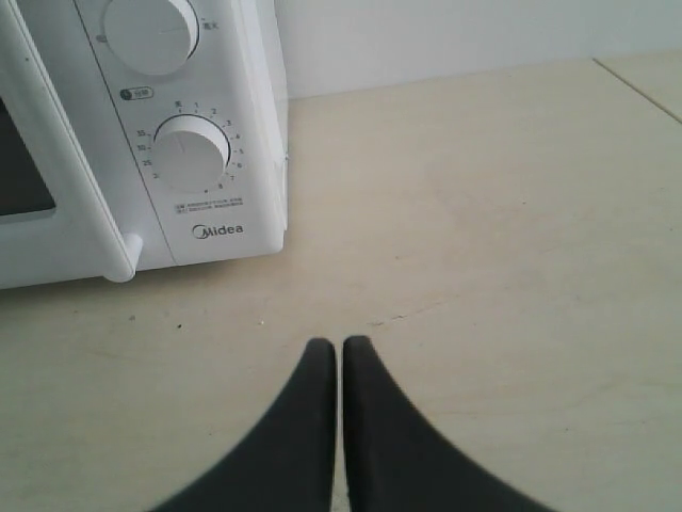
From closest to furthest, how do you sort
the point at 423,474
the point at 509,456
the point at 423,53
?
the point at 423,474 < the point at 509,456 < the point at 423,53

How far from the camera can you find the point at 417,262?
392mm

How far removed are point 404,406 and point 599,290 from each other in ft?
1.02

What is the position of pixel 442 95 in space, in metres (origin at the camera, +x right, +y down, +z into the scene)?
(0.123, -0.166, 0.630)

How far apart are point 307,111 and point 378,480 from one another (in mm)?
595

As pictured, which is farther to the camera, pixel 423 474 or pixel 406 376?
pixel 406 376

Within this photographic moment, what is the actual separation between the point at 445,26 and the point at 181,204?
1.396ft

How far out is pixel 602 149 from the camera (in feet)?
1.63

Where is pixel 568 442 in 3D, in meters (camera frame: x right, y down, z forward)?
(0.116, 0.106, 0.269)

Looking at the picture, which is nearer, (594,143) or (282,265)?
(282,265)

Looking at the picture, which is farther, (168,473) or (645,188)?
(645,188)

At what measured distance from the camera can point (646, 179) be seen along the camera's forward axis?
1.474 ft

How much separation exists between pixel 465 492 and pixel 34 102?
29.0 centimetres

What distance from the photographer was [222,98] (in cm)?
30.8

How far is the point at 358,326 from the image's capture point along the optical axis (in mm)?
346

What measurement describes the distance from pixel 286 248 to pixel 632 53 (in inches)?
21.24

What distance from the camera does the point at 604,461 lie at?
26.0 centimetres

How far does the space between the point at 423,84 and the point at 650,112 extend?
0.25 metres

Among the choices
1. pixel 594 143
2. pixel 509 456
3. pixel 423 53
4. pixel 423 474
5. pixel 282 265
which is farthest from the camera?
pixel 423 53

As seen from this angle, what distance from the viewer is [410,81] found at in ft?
2.19

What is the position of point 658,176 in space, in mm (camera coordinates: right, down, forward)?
(271, -49, 452)

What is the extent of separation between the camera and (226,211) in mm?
356

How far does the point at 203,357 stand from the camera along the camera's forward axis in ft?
1.11
